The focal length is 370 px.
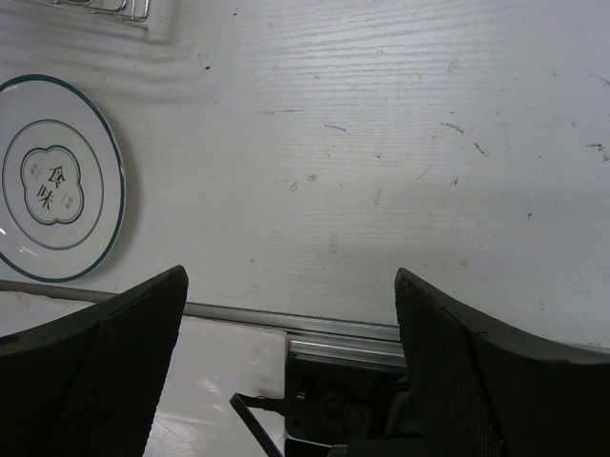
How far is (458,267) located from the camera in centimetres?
25.6

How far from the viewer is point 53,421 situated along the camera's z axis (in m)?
0.071

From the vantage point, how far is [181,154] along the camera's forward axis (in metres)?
0.301

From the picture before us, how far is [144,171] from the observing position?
12.30 inches

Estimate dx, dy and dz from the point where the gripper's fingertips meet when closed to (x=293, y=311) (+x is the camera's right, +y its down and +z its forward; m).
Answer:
(-0.003, 0.045, 0.145)

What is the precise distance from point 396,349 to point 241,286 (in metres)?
0.130

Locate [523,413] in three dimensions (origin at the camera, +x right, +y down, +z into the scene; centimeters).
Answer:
(3.6, 3.0, 6.1)

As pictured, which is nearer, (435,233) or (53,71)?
(435,233)

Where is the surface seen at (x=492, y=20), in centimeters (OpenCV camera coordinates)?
(11.7, -13.4, 23.0)

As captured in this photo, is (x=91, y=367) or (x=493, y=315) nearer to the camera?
(x=91, y=367)

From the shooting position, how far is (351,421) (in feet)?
0.953

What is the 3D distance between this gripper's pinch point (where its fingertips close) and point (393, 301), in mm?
145

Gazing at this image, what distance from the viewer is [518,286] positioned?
0.812 feet

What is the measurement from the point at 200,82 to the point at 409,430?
0.281m

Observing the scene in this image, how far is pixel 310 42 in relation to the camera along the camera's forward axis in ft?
0.858

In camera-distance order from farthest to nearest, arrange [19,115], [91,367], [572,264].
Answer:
[19,115] > [572,264] > [91,367]

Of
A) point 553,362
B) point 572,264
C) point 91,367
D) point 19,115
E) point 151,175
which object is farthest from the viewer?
point 19,115

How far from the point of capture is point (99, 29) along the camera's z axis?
0.999 ft

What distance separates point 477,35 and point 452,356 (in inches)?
8.81

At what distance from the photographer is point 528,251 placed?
243mm

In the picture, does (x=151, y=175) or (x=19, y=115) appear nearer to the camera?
(x=151, y=175)

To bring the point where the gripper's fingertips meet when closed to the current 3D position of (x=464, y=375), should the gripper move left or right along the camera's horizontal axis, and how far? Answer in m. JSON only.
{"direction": "right", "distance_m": 0.042}

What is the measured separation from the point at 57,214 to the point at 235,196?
0.174 metres

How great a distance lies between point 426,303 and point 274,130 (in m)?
0.204

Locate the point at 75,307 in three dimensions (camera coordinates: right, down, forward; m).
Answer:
(-0.217, 0.069, 0.349)

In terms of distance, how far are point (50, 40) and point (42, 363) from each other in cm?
35.9

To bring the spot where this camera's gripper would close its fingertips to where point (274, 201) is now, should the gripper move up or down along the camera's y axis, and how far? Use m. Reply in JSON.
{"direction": "up", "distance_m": 0.042}
